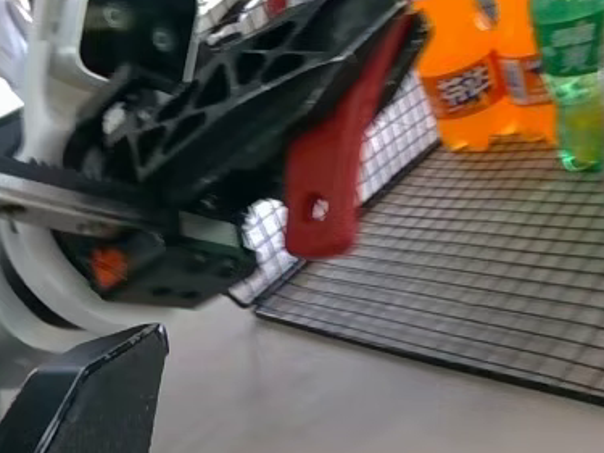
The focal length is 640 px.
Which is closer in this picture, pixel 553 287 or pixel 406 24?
pixel 406 24

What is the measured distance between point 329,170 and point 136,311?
0.263 ft

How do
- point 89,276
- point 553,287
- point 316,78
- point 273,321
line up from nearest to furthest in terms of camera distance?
point 316,78, point 89,276, point 553,287, point 273,321

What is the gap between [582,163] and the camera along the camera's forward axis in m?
0.370

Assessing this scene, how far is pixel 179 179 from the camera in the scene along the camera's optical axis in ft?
0.510

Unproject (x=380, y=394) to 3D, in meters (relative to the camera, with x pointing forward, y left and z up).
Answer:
(0.289, -0.037, -0.078)

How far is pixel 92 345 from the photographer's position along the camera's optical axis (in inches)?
3.42

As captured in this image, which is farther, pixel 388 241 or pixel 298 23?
pixel 388 241

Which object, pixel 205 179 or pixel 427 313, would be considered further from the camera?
pixel 427 313

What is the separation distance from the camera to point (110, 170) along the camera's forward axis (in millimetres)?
171

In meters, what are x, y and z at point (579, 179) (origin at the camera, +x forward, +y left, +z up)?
(0.370, -0.162, 0.027)

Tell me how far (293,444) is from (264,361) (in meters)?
0.075

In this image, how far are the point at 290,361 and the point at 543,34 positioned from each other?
8.68 inches

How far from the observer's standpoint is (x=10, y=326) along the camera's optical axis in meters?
0.189

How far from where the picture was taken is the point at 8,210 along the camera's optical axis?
0.137m

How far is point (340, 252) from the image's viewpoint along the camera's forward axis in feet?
0.453

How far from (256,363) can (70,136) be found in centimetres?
20.6

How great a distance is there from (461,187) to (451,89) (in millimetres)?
69

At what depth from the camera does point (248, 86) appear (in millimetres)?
140

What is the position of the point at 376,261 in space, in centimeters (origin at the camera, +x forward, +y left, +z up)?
(39.1, -4.6, -2.2)

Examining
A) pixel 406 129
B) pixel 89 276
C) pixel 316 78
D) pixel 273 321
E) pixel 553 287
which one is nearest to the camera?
pixel 316 78

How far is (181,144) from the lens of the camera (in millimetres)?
149

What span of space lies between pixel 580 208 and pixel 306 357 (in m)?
0.170
